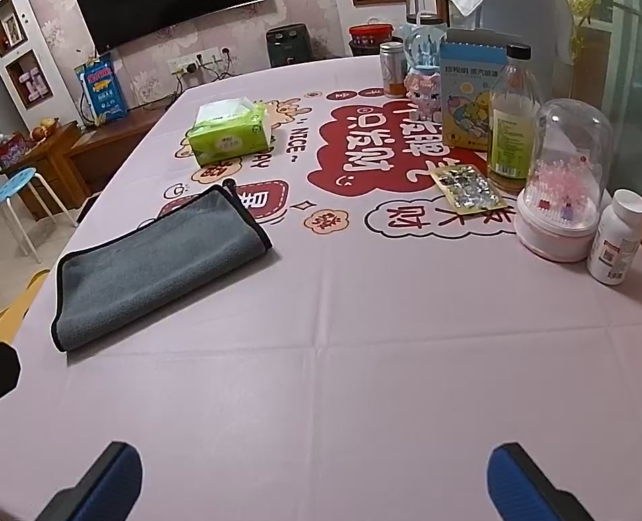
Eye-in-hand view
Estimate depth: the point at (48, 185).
221.7 centimeters
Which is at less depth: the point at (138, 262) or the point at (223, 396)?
the point at (223, 396)
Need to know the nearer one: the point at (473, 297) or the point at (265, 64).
the point at (473, 297)
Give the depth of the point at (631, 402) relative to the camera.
28.5 centimeters
